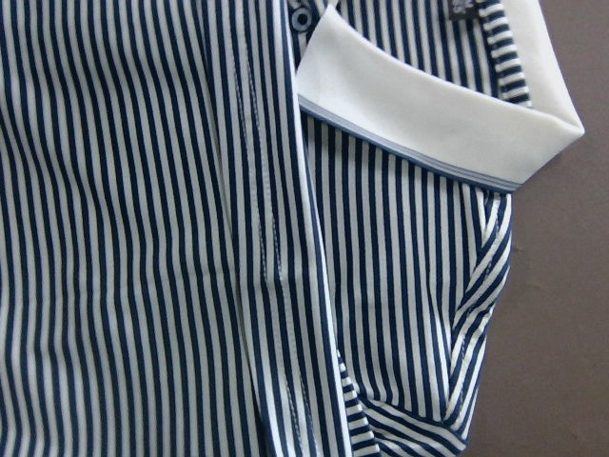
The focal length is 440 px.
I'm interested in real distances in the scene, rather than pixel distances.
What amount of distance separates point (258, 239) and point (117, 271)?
0.067 metres

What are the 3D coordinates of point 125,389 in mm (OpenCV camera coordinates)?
(-82, 74, 201)

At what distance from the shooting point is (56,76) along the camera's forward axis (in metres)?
0.204

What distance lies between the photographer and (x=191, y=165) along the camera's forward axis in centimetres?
20.3

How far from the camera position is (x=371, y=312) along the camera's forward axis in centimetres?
20.1

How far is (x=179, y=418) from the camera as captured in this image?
0.650 feet

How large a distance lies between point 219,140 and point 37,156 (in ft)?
0.280

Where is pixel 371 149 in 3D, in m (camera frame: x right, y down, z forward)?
(0.031, -0.036, 0.204)

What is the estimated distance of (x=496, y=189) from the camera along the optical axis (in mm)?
201

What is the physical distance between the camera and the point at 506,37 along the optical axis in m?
0.203

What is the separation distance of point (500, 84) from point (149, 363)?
0.206 meters

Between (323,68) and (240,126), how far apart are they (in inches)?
1.85

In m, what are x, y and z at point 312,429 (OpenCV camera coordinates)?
(0.003, 0.088, 0.190)

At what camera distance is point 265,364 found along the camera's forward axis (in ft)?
0.633

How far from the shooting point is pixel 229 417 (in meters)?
0.195

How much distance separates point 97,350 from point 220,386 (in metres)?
0.058

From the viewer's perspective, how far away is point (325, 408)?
0.190 meters

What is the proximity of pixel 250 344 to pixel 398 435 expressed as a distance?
78 mm
